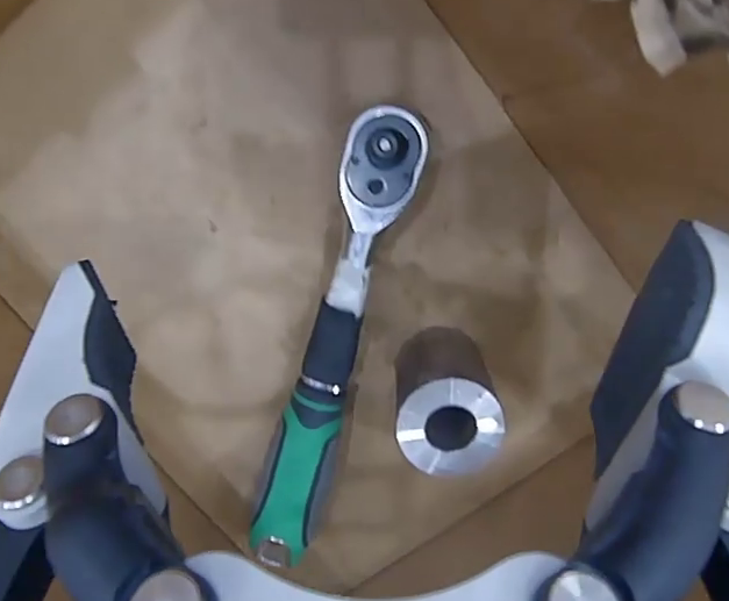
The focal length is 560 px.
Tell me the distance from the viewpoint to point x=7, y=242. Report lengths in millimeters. Measured from the camera, point x=7, y=242 is 240mm away.
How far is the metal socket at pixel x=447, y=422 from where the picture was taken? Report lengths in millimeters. The depth of the metal socket at pixel x=447, y=422 is 226mm.
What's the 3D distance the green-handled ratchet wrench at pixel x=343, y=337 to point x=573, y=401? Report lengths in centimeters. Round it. The distance from the green-handled ratchet wrench at pixel x=343, y=337 to point x=573, y=401 is 11cm.
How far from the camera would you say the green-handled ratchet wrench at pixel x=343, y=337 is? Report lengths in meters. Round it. Relative to the camera, the green-handled ratchet wrench at pixel x=343, y=337 sits at a depth of 0.23m.
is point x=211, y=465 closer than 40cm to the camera Yes.
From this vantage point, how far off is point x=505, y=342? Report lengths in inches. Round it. Along the camera's viewing axis, point x=505, y=342 is 10in out.
